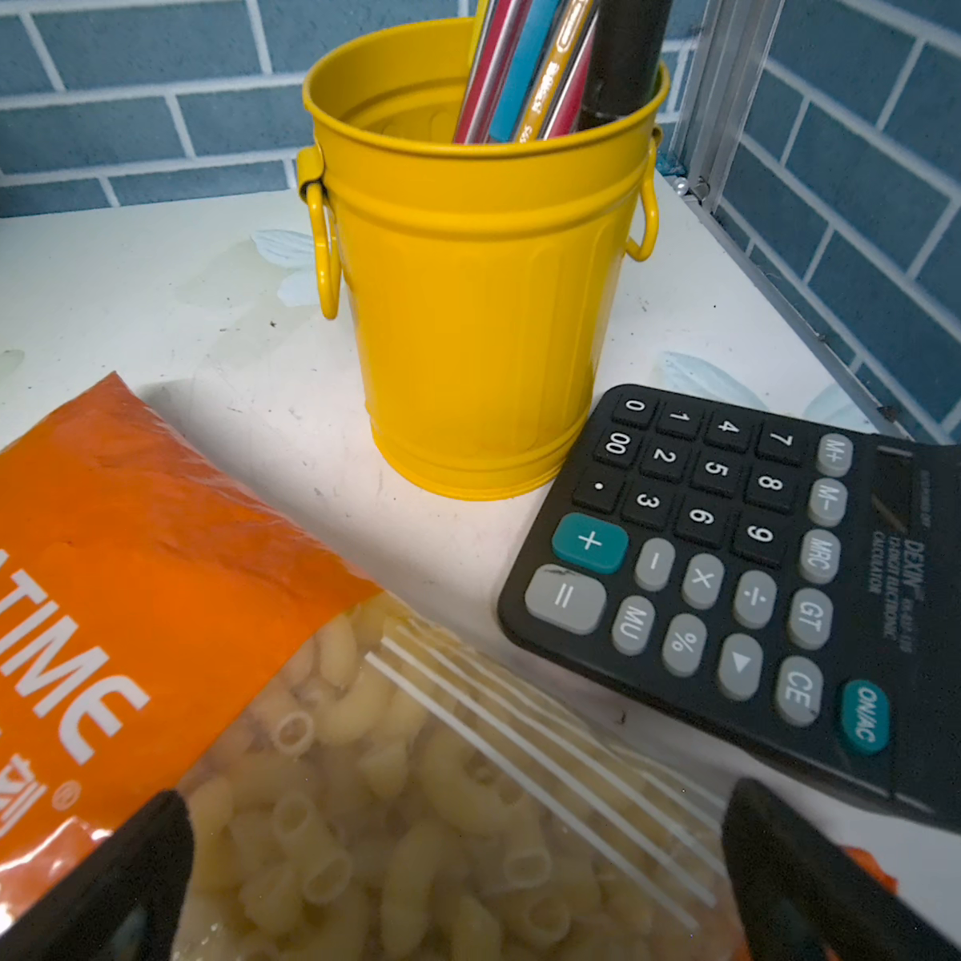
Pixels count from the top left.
### What's the offset between my fingertips and the red short-pasta bag at pixel (58, 632), per axis of my own frame, in inches? Answer in a sentence.
Move 3.5in left, 0.2in up and 1.5in forward.

### How far do I need to slide sideways to line up with the calculator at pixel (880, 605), in inches? Tell me briefly.
Best guess: 4.9in right.

### How far forward must the end effector still travel before its fingertips draw even with the calculator, in inches? Tell me briefly.
About 2.4in along the axis.

